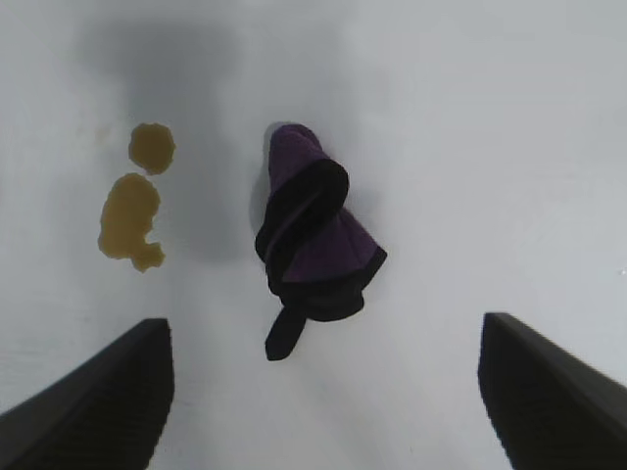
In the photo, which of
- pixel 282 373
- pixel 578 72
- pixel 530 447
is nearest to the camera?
pixel 530 447

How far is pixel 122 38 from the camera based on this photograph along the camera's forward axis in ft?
1.018

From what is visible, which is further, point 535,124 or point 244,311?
point 244,311

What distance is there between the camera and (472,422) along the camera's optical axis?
28.1 centimetres

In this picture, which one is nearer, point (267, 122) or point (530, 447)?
point (530, 447)

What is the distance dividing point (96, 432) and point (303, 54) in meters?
0.244

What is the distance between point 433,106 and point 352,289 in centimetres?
10.9

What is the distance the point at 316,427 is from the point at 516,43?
241 mm

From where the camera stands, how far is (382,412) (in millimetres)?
291

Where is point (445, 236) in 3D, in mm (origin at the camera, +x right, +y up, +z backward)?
(71, -7, -277)

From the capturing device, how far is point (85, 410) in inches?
3.18

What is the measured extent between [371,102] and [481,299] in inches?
4.89

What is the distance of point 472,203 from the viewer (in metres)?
0.273

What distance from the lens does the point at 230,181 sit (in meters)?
0.302

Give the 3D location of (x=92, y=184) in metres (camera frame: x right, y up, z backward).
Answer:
(-0.143, 0.025, -0.323)

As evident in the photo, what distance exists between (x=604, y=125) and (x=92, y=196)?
0.979 feet

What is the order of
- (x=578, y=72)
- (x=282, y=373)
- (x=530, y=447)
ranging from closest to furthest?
(x=530, y=447) < (x=578, y=72) < (x=282, y=373)

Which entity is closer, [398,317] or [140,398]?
[140,398]

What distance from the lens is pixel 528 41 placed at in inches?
10.32

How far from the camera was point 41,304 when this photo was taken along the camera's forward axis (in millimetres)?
340

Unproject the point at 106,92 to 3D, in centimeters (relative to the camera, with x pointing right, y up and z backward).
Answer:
(-13.1, 8.2, -31.5)

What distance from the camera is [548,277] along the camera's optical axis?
0.268 meters

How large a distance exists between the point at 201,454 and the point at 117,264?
0.131 m
